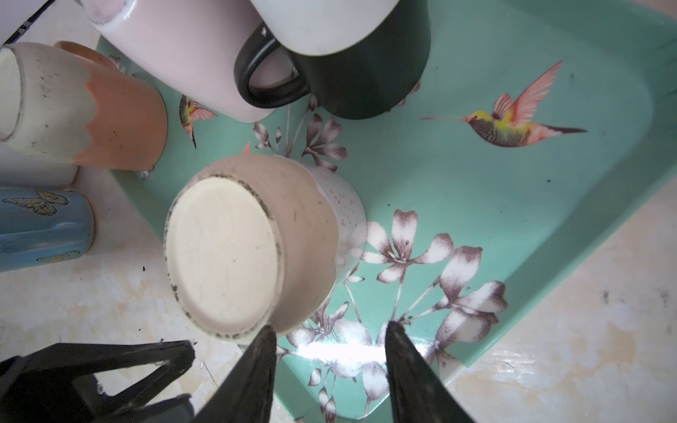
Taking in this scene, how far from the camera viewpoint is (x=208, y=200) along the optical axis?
0.101 meters

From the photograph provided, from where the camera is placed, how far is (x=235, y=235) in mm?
97

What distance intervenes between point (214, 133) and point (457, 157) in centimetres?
20.7

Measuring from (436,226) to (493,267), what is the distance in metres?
0.039

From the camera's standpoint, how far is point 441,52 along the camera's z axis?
15.4 centimetres

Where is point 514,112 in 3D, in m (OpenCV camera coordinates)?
(0.110, -0.049, 0.140)

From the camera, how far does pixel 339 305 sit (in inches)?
7.20

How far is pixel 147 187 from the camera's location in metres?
0.266

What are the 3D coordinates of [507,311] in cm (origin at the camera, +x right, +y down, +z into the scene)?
(10.1, 5.8, 13.3)

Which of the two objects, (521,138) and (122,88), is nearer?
(521,138)

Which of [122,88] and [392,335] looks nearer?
[392,335]

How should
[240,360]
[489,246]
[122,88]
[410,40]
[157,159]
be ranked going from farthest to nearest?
[157,159], [122,88], [489,246], [410,40], [240,360]

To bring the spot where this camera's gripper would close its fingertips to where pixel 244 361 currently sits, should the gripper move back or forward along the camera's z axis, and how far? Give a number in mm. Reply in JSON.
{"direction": "back", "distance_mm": 21}

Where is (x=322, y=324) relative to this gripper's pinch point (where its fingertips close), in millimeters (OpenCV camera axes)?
(-4, 42, 94)

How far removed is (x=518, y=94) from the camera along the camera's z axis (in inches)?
5.49

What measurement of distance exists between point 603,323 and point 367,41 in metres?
0.187

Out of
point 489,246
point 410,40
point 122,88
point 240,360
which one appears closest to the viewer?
point 240,360

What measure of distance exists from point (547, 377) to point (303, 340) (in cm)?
16.0

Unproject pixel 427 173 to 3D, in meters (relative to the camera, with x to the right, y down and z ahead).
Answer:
(0.066, -0.017, 0.158)

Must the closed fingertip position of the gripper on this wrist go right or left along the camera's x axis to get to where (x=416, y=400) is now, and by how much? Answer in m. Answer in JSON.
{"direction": "right", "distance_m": 0.025}

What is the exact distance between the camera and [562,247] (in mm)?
128

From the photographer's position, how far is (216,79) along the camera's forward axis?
148 millimetres

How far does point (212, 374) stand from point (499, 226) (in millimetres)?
283

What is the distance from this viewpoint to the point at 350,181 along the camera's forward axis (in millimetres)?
178

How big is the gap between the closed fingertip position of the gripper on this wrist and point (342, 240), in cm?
4.5

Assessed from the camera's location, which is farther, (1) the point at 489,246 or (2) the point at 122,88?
(2) the point at 122,88
